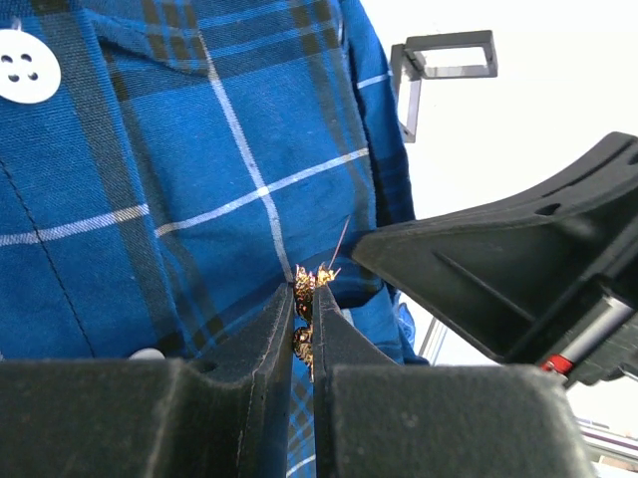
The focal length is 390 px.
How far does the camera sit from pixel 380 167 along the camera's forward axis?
23.0 cm

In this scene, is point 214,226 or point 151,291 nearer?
point 151,291

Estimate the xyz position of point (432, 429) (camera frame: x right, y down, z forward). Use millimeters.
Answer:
(9, 15, 30)

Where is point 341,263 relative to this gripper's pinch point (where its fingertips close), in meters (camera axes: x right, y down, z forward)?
(0.016, -0.009, 0.037)

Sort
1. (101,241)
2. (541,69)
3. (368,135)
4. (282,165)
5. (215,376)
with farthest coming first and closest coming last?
(541,69)
(368,135)
(282,165)
(101,241)
(215,376)

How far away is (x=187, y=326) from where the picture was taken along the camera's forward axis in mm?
148

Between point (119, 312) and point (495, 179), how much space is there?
584 millimetres

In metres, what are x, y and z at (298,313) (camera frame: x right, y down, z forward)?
(-0.007, 0.020, 0.112)

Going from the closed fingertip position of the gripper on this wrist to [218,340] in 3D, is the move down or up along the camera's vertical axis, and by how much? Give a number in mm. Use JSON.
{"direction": "down", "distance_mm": 22}

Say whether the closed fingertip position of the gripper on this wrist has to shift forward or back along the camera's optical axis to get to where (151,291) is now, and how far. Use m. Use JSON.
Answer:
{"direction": "back", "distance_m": 0.036}

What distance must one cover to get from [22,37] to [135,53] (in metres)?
0.04

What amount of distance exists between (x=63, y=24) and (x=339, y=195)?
0.369 feet

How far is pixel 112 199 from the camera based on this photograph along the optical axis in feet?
0.32

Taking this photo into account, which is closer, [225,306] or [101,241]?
[101,241]

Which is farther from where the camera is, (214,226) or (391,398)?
(214,226)

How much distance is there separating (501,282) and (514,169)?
1.543 ft

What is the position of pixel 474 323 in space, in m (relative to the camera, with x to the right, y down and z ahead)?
(0.068, 0.036, 0.175)

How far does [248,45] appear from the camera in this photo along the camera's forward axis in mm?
148

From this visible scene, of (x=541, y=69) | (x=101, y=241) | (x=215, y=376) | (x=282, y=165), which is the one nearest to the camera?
(x=215, y=376)

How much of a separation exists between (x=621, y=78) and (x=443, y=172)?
232mm

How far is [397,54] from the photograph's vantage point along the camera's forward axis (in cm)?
32.5

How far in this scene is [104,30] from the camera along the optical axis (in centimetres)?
10.1

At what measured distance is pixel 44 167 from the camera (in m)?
0.09

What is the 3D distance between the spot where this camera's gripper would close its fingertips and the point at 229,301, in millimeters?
34

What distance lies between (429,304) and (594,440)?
73.8 cm

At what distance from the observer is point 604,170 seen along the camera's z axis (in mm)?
154

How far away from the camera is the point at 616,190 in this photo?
0.453 feet
